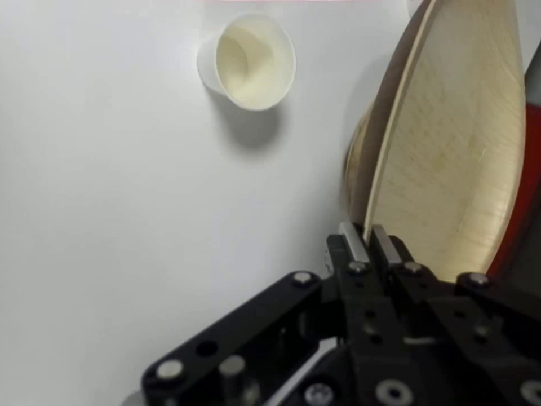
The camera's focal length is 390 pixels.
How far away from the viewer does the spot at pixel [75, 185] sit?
It's 379 mm away.
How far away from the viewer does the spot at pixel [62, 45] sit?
It's 343 mm away.
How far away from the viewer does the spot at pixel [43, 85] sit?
It's 345 mm away.
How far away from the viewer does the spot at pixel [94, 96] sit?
It's 365 mm away.
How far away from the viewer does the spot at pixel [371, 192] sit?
It's 162 mm away.
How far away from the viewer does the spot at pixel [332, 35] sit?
It's 459 mm away.
